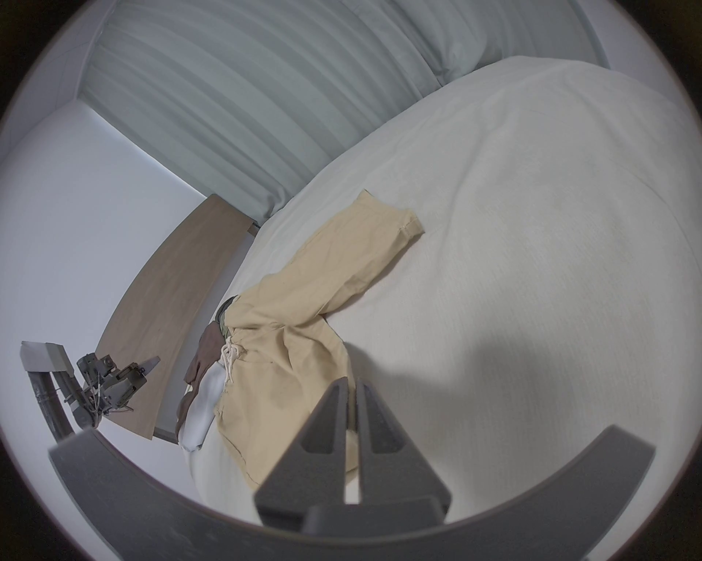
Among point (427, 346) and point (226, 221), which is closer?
point (427, 346)

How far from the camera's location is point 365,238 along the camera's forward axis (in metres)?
0.257

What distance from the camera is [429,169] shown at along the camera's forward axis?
261 millimetres

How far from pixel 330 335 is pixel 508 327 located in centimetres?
16.2

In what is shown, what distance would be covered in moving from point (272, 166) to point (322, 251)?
3.582 feet

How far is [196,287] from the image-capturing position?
0.892 metres

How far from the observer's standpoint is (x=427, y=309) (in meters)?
0.148

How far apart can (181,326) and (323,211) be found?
0.926 meters

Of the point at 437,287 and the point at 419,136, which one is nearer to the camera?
the point at 437,287

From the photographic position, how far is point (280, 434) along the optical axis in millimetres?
157

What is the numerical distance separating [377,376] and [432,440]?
0.216 ft

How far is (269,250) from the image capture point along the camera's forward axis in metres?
0.699

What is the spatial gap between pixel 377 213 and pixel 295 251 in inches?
10.24

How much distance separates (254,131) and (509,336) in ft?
4.553

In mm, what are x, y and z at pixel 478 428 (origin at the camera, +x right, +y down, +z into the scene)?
(75, 87, 80)

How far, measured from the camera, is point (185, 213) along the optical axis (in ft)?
3.308

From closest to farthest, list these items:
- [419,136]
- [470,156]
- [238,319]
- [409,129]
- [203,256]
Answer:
[470,156]
[238,319]
[419,136]
[409,129]
[203,256]

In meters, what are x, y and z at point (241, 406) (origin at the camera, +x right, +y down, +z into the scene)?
(-0.176, 0.202, 0.247)

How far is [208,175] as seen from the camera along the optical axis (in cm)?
100.9

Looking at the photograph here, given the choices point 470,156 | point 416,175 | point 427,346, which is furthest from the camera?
point 416,175

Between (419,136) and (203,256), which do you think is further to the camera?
(203,256)

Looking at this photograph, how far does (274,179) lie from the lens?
1128 mm

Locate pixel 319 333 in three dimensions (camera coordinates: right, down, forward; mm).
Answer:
(-36, 61, 216)
